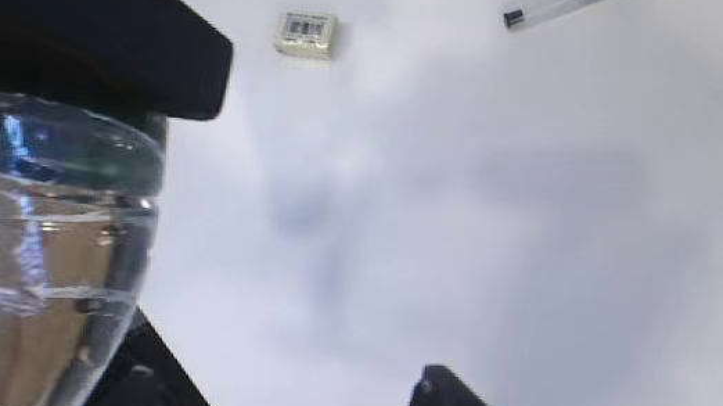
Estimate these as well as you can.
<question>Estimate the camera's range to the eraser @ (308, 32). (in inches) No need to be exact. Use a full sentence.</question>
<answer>Seen from the camera, the eraser @ (308, 32) lies at a depth of 15 in.</answer>
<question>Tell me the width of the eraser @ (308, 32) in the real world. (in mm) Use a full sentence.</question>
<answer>The span of the eraser @ (308, 32) from edge to edge is 25 mm.</answer>
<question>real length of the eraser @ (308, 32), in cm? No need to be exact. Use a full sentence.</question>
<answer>Along its longest axis, the eraser @ (308, 32) measures 3 cm.</answer>
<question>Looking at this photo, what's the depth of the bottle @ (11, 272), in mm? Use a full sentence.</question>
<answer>The depth of the bottle @ (11, 272) is 130 mm.</answer>
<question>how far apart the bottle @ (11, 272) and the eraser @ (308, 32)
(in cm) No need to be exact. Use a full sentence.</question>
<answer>The direct distance between the bottle @ (11, 272) and the eraser @ (308, 32) works out to 29 cm.</answer>
